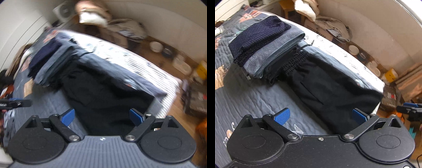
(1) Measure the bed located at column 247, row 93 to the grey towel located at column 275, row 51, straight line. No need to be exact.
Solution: The segment joining the bed located at column 247, row 93 and the grey towel located at column 275, row 51 has a length of 20 cm.
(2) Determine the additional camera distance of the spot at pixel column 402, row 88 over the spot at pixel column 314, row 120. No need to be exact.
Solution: In this image, the spot at pixel column 402, row 88 is behind the spot at pixel column 314, row 120 by roughly 50 cm.
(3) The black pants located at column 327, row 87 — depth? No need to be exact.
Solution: The distance between the lens and the black pants located at column 327, row 87 is 36 cm.
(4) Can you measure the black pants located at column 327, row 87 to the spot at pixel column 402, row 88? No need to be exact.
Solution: The segment joining the black pants located at column 327, row 87 and the spot at pixel column 402, row 88 has a length of 102 cm.
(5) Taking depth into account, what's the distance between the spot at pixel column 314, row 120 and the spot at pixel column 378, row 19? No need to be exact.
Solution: The vector from the spot at pixel column 314, row 120 to the spot at pixel column 378, row 19 has a length of 99 cm.
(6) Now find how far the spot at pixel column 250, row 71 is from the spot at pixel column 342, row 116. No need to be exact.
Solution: The distance of the spot at pixel column 342, row 116 from the spot at pixel column 250, row 71 is about 37 cm.
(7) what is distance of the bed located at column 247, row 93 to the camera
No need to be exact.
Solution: Relative to the camera, the bed located at column 247, row 93 sits at a depth of 30 cm.
